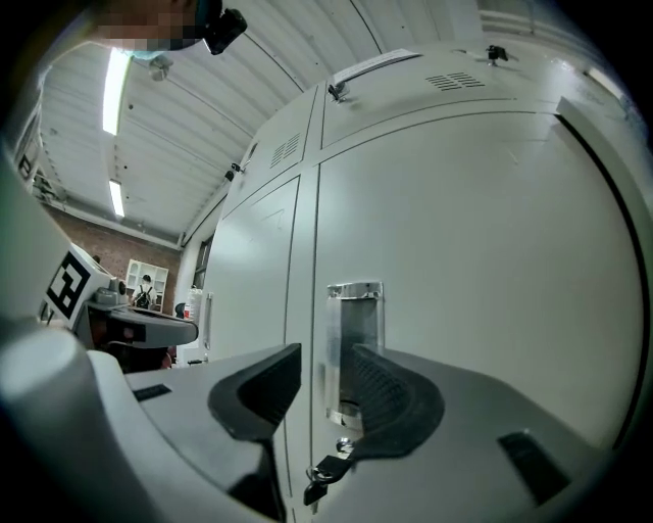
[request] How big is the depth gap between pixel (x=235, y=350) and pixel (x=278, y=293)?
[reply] Pixel (x=235, y=350) sits 2.3 centimeters further back.
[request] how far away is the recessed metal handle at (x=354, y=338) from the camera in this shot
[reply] Depth: 10.8 centimeters.
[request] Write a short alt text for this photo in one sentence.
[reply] A gripper's dark jaws reach toward the metal handle of a large pale cabinet in a room with strip lights.
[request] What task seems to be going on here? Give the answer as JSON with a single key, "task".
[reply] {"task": "using a gripper to open or close a cabinet door"}
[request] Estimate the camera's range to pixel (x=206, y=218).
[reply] Estimated at 226.6 centimeters.
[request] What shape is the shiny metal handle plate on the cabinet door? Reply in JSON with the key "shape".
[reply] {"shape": "upright rectangle"}
